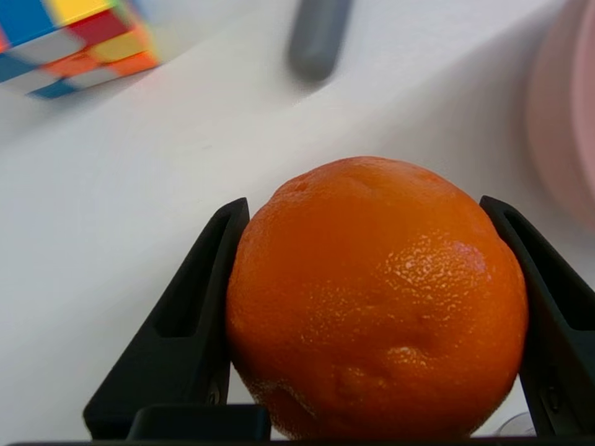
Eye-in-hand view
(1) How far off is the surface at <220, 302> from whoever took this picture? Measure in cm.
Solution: 8.7 cm.
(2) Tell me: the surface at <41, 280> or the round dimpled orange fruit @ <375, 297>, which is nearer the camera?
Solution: The round dimpled orange fruit @ <375, 297>.
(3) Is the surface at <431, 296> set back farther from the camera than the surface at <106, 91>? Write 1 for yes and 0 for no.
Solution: 0
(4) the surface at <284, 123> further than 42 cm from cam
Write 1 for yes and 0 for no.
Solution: 0
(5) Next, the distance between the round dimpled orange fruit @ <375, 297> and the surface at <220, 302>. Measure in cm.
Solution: 3.5 cm.
